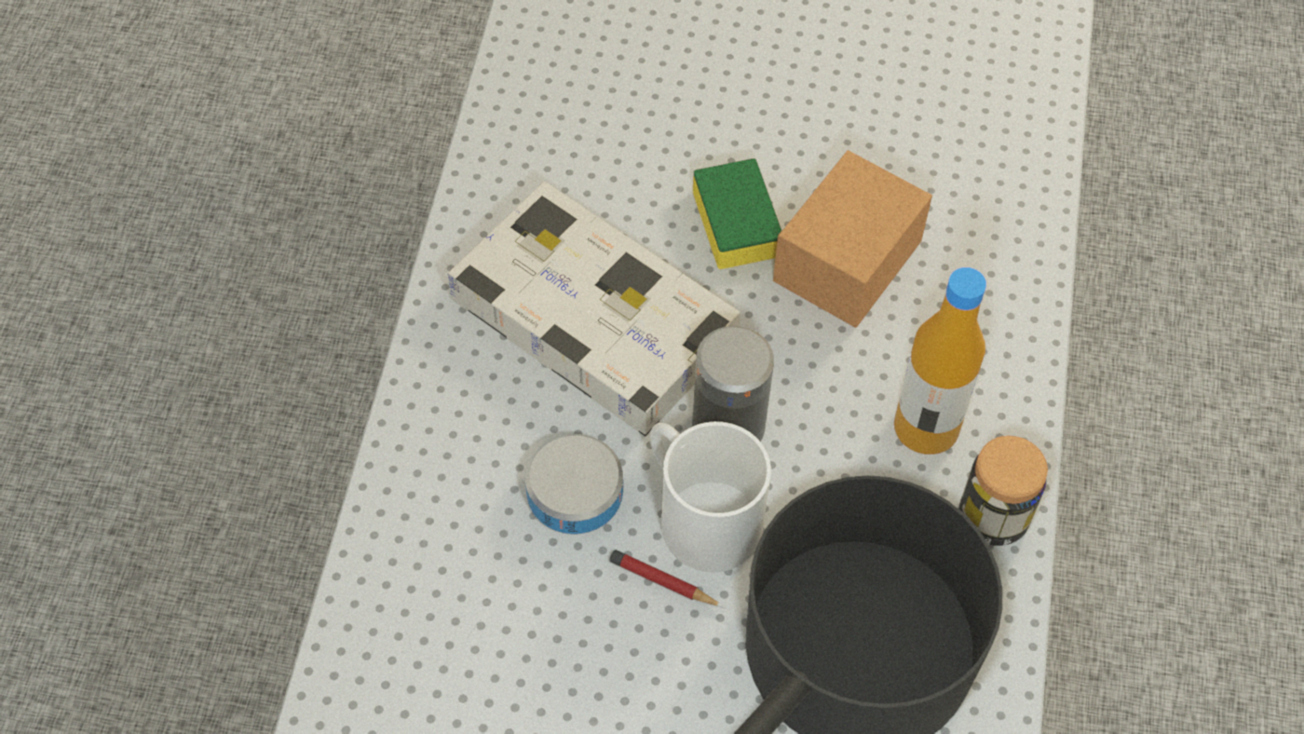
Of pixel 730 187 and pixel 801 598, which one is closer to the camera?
pixel 801 598

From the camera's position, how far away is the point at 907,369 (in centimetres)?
158.4

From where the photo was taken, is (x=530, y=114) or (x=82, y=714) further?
(x=82, y=714)

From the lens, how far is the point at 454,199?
1.79 metres

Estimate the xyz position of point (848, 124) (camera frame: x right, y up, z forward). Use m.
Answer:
(0.197, 0.243, 1.845)

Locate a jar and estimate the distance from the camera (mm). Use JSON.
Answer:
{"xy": [1005, 489], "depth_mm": 1527}

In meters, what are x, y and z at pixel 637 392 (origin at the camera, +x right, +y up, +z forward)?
(-0.013, -0.023, 1.629)

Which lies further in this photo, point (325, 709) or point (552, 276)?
point (552, 276)

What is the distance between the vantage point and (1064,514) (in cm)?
244.0

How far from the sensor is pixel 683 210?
178.7 cm

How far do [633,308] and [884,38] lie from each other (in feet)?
1.47

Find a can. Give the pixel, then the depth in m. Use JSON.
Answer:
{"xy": [574, 483], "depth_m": 1.591}

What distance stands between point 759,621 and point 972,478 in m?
0.24

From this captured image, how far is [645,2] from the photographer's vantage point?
1.93 metres

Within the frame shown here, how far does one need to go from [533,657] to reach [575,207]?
436 mm

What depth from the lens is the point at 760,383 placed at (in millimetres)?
1548

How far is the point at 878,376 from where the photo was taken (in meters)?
1.69

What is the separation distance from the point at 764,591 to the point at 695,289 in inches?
11.43

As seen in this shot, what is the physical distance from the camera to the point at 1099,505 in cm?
244.8
